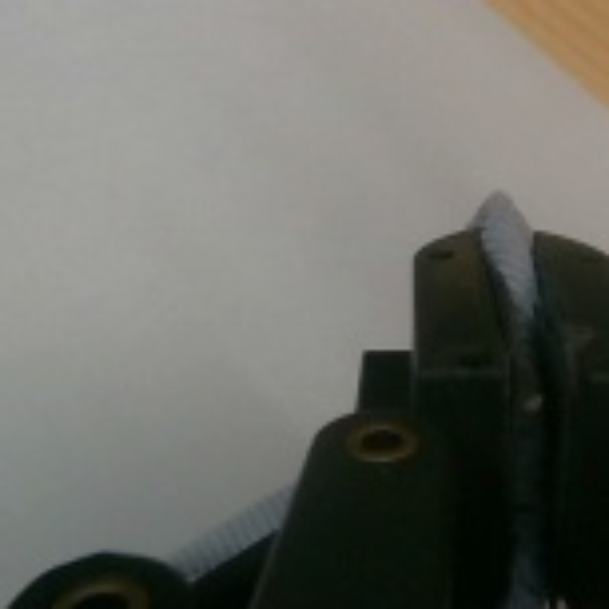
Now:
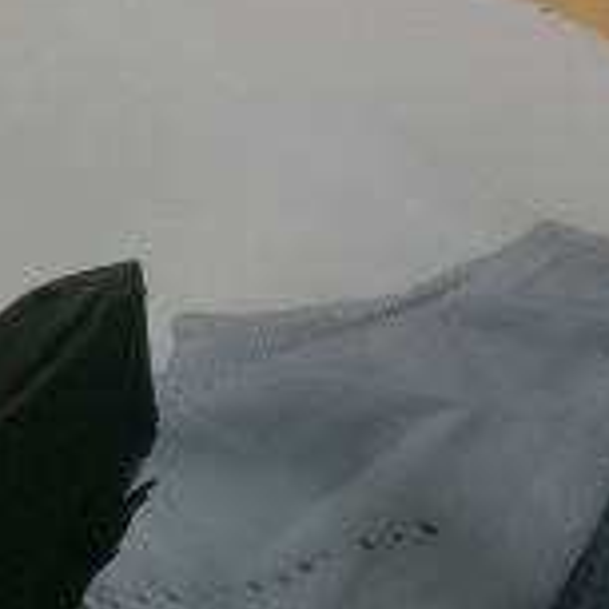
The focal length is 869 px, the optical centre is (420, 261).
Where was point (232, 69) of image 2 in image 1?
hidden
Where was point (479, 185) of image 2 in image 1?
out of view
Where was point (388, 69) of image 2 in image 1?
out of view
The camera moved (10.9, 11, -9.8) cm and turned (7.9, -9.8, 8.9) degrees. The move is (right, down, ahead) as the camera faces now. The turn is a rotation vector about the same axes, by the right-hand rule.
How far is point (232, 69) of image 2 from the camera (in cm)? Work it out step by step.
Same point in image 1: hidden, so can't triangulate
Depth ≈ 27.4 cm
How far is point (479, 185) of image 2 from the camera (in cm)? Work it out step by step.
Same point in image 1: out of view, so can't triangulate
Depth ≈ 23.4 cm
